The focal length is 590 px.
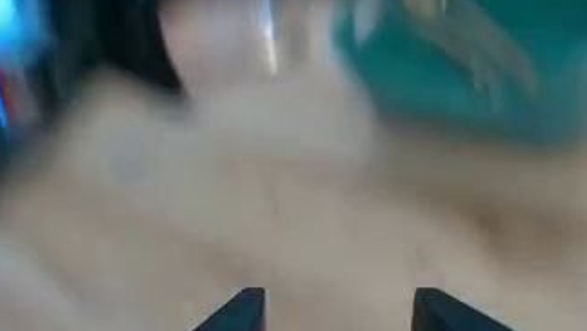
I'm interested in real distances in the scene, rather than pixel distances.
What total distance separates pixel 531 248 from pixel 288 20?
38.3 cm

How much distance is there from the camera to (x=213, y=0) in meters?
0.75

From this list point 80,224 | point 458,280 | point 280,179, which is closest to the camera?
point 458,280

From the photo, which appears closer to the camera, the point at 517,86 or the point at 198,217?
the point at 517,86

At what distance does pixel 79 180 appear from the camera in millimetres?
618

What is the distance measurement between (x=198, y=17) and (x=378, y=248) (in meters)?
0.44

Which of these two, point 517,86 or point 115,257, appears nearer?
point 517,86

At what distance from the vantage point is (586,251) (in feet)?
1.15

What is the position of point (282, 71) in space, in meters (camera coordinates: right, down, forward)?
(-0.011, -0.090, 0.594)

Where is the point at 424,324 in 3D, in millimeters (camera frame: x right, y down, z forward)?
(22, 27, 99)

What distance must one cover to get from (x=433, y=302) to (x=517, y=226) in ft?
1.00

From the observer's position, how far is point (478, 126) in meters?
0.44

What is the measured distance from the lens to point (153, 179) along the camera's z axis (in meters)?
0.57

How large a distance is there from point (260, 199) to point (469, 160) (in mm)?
168

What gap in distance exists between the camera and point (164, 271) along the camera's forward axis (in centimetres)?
48.0

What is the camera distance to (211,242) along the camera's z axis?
1.578 feet

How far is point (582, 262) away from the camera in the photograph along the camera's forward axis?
34.5 cm

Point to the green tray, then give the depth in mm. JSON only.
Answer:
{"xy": [500, 30], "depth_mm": 501}
